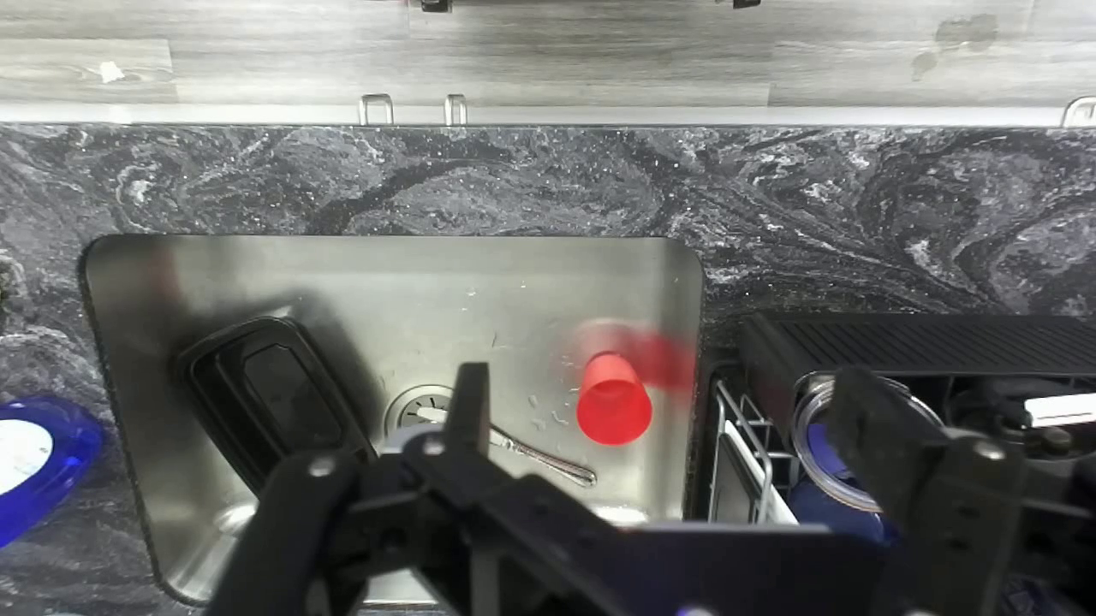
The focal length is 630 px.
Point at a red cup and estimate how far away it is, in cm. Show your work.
Position in the image: (614, 403)
Edges: (614, 353), (614, 445)
Span in pixels = 445 - 353 = 92 px
Actual span ≈ 9.9 cm
Distance = focal length · actual span / span in pixels = 630 · 9.9 / 92 = 67.8 cm
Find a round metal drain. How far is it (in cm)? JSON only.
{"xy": [428, 396], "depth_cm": 73.4}
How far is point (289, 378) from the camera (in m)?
0.72
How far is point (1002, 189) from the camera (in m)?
0.49
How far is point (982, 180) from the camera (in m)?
0.49
